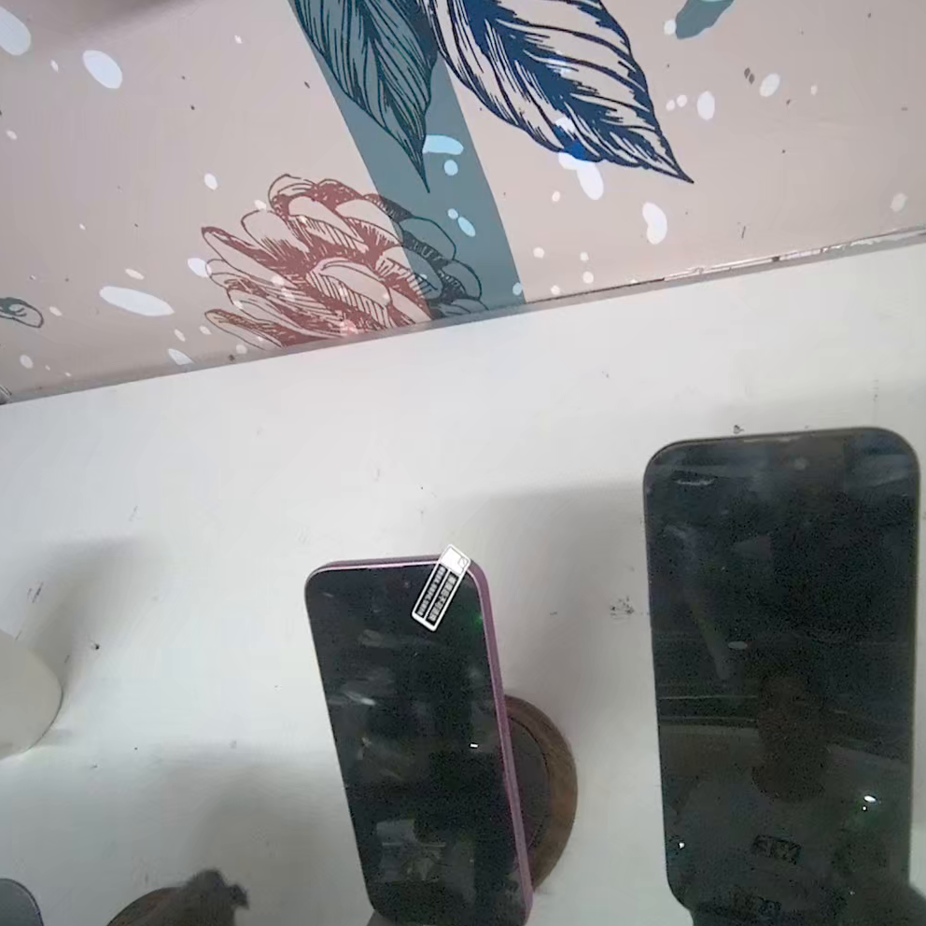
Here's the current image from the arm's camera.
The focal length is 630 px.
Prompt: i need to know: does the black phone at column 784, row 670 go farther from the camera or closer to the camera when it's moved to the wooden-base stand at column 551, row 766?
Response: farther

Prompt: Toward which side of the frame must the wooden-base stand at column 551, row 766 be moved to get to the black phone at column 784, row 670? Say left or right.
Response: right

